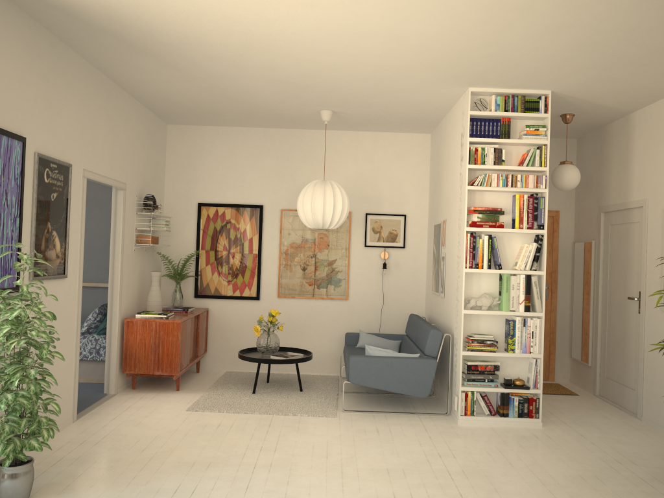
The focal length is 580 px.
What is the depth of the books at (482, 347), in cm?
506.0
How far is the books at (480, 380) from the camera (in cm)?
505.2
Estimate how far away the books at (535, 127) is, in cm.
507.4
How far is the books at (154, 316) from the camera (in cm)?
571.8
